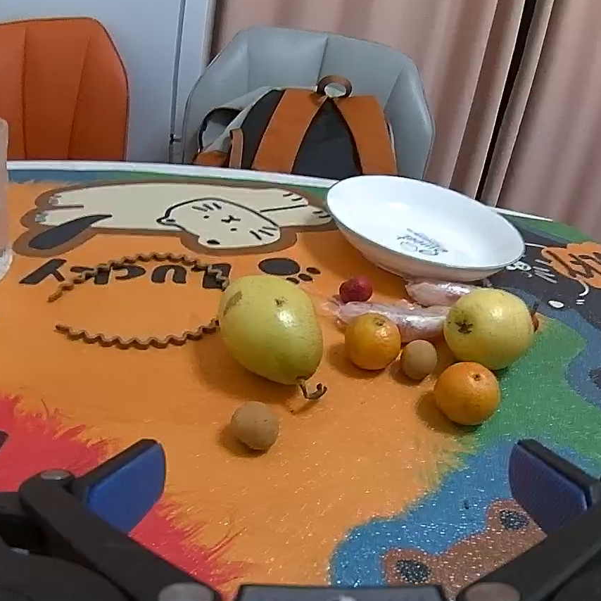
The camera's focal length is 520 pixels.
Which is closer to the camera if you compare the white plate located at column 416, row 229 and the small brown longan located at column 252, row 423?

The small brown longan.

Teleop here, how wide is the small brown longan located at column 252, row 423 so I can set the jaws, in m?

Looks like 0.028 metres.

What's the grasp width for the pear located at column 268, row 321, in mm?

About 72 millimetres, judging by the image.

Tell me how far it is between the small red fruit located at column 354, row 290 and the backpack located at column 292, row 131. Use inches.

I get 21.5 inches.

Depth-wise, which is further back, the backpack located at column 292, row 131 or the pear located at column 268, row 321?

The backpack is farther.

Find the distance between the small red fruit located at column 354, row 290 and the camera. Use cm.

42.1 centimetres from the camera.

